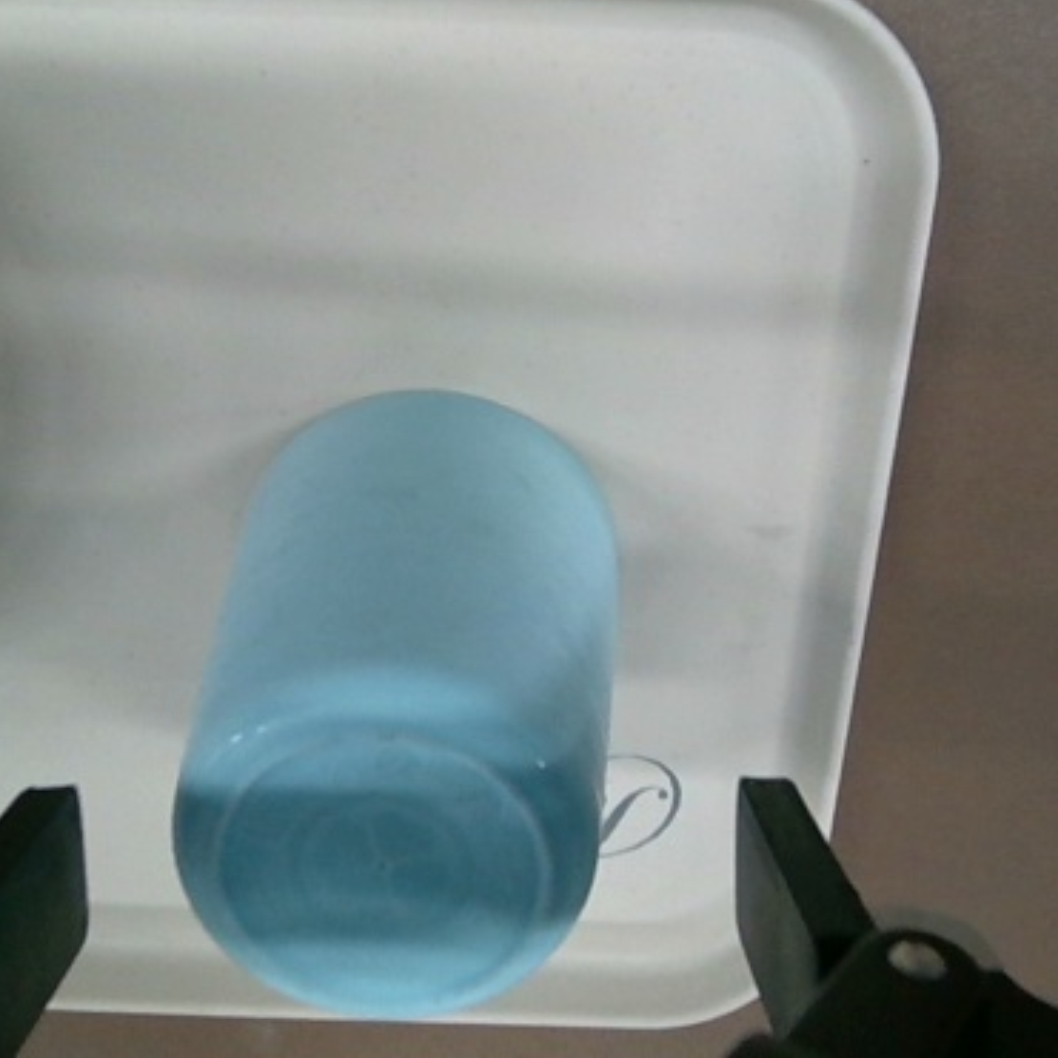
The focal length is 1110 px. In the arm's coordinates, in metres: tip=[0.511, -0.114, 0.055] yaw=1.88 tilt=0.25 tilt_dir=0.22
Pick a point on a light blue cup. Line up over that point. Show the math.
Light blue cup: at (392, 779)
Spot straight below the gripper: (415, 803)
Offset right in the image ≈ 0.000 m
Offset up in the image ≈ 0.026 m
Image right, in the arm's axes = (cos(yaw), sin(yaw)) = (cos(1.88), sin(1.88)) = (-0.304, 0.953)
Image up, in the arm's axes = (-sin(yaw), cos(yaw)) = (-0.953, -0.304)
Move = offset right × image right + offset up × image up = 0.000 × (-0.304, 0.953) + 0.026 × (-0.953, -0.304) = (-0.025, -0.008) m
Goal = tip + move = (0.511, -0.114) + (-0.025, -0.008) = (0.486, -0.122) m
Length of the move = √((-0.025)² + (-0.008)²) = 0.026 m
Already lined up (within 0.02 m)? 0.026 ≥ 0.02, so no
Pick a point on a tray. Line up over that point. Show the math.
Tray: at (112, 209)
Spot straight below the gripper: (415, 803)
Offset right in the image ≈ -0.057 m
Offset up in the image ≈ 0.078 m
Image right, in the arm's axes = (cos(yaw), sin(yaw)) = (cos(1.88), sin(1.88)) = (-0.304, 0.953)
Image up, in the arm's axes = (-sin(yaw), cos(yaw)) = (-0.953, -0.304)
Move = offset right × image right + offset up × image up = -0.057 × (-0.304, 0.953) + 0.078 × (-0.953, -0.304) = (-0.057, -0.078) m
Goal = tip + move = (0.511, -0.114) + (-0.057, -0.078) = (0.454, -0.192) m
Length of the move = √((-0.057)² + (-0.078)²) = 0.097 m
Already lined up (within 0.02 m)? 0.097 ≥ 0.02, so no
